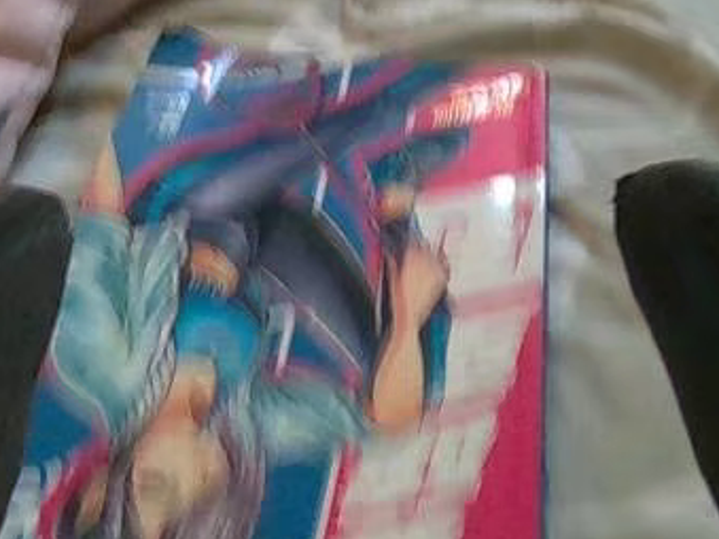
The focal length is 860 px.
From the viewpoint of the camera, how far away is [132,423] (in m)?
0.225

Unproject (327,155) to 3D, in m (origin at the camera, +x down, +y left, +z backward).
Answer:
(-0.038, 0.011, -0.281)

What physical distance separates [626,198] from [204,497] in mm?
148

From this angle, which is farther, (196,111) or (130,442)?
(196,111)

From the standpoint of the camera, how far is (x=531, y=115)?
11.41 inches

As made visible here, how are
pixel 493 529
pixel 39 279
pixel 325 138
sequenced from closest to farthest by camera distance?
pixel 39 279 < pixel 493 529 < pixel 325 138

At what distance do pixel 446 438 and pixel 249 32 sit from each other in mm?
190

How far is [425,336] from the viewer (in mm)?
242

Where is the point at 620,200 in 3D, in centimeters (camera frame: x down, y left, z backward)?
(-0.8, -3.2, -10.5)

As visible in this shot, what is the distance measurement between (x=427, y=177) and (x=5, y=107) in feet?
0.485

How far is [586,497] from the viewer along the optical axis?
217 mm

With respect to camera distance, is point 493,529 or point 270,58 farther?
point 270,58

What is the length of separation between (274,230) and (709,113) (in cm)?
15.7

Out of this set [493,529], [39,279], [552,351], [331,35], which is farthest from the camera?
[331,35]

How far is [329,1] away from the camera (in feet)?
1.143

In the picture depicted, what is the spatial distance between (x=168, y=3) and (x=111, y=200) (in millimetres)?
123

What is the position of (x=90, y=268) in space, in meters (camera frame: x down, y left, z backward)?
(0.000, 0.081, -0.252)

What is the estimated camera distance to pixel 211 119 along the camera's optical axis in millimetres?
290

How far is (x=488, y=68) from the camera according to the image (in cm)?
30.9

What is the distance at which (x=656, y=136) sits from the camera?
0.291 metres

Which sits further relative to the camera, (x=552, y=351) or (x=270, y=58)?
(x=270, y=58)

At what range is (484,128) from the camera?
0.287 metres

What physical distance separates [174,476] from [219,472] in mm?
11
